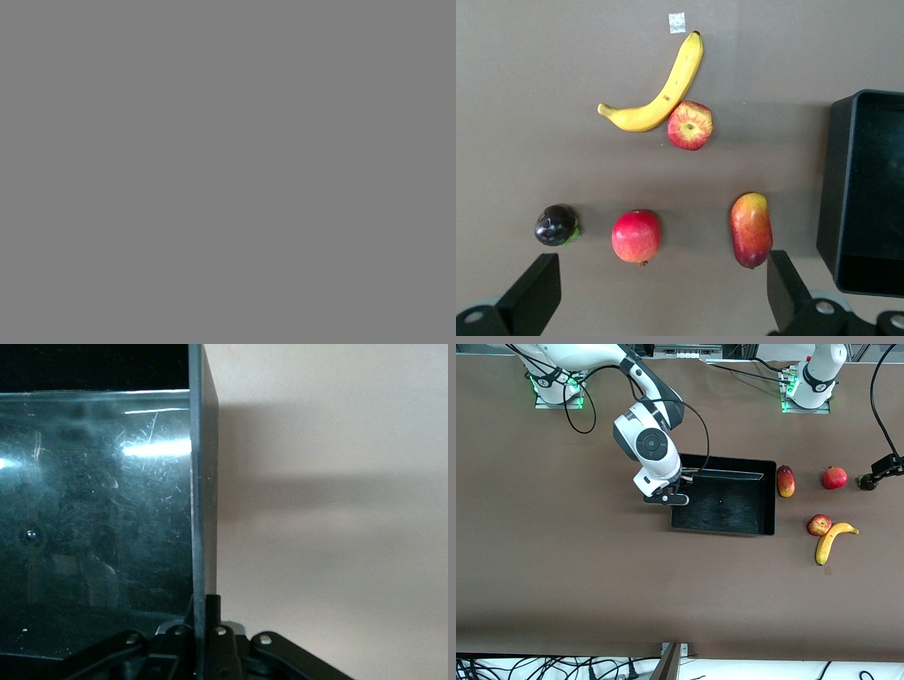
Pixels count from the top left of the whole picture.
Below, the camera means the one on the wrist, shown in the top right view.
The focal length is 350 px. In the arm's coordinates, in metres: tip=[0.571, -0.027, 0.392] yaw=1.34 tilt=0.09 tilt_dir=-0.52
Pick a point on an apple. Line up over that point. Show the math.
Apple: pixel (689, 125)
Going straight down, the gripper lands at: (687, 128)
Error right in the picture ≈ 0.004 m
Error up in the picture ≈ 0.005 m
Picture right, in the arm's axes = (cos(yaw), sin(yaw)) = (cos(1.34), sin(1.34)) = (0.229, 0.973)
Picture up, in the arm's axes = (-sin(yaw), cos(yaw)) = (-0.973, 0.229)
Move = error right × picture right + error up × picture up = 0.004 × (0.229, 0.973) + 0.005 × (-0.973, 0.229) = (-0.004, 0.005) m
New position = tip + move = (0.571, -0.027) + (-0.004, 0.005) = (0.567, -0.022) m
Distance to move = √((-0.004)² + 0.005²) = 0.006 m
Lined up already (within 0.02 m)? 0.006 < 0.02, so yes
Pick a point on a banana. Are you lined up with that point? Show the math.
Banana: pixel (661, 97)
Going straight down, the gripper lands at: (687, 128)
Error right in the picture ≈ -0.037 m
Error up in the picture ≈ 0.042 m
Picture right, in the arm's axes = (cos(yaw), sin(yaw)) = (cos(1.34), sin(1.34)) = (0.229, 0.973)
Picture up, in the arm's axes = (-sin(yaw), cos(yaw)) = (-0.973, 0.229)
Move = error right × picture right + error up × picture up = -0.037 × (0.229, 0.973) + 0.042 × (-0.973, 0.229) = (-0.049, -0.026) m
New position = tip + move = (0.571, -0.027) + (-0.049, -0.026) = (0.522, -0.053) m
Distance to move = √((-0.049)² + (-0.026)²) = 0.055 m
Lined up (within 0.02 m)? 0.055 ≥ 0.02, so no
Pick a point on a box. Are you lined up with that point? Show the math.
Box: pixel (831, 187)
Going straight down, the gripper lands at: (687, 128)
Error right in the picture ≈ 0.209 m
Error up in the picture ≈ -0.094 m
Picture right, in the arm's axes = (cos(yaw), sin(yaw)) = (cos(1.34), sin(1.34)) = (0.229, 0.973)
Picture up, in the arm's axes = (-sin(yaw), cos(yaw)) = (-0.973, 0.229)
Move = error right × picture right + error up × picture up = 0.209 × (0.229, 0.973) + (-0.094) × (-0.973, 0.229) = (0.139, 0.182) m
New position = tip + move = (0.571, -0.027) + (0.139, 0.182) = (0.710, 0.155) m
Distance to move = √(0.139² + 0.182²) = 0.229 m
Lined up (within 0.02 m)? 0.229 ≥ 0.02, so no
